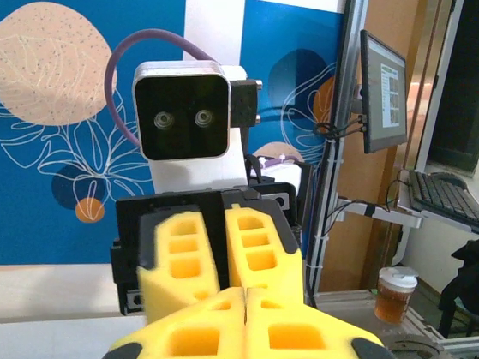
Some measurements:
**If I push the cup from its left side, will it move toward the centre or away from the centre of the photo?**
away from the centre

**Reading the photo row by row from the top, which of the monitor or the cup would you reach first?**
the monitor

